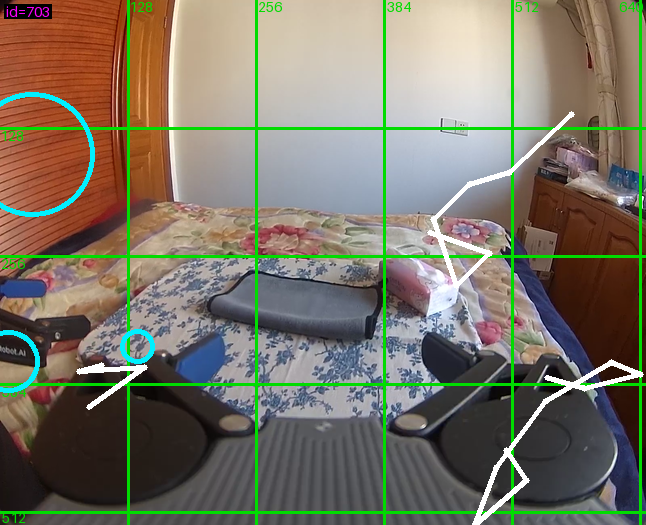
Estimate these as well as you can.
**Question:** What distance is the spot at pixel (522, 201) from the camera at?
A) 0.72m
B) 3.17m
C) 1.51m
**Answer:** C

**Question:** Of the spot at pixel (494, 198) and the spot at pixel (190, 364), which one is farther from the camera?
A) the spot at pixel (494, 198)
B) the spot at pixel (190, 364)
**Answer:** A

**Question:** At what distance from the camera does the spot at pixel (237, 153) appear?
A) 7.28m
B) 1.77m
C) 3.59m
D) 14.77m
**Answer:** B

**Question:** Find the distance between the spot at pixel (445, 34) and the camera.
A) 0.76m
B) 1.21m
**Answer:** B

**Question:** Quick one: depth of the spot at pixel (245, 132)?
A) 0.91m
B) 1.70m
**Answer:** B

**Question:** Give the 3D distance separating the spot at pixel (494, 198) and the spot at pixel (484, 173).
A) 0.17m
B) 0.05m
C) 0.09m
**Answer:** A

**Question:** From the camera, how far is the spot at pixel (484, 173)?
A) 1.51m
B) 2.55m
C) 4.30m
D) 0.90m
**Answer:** A

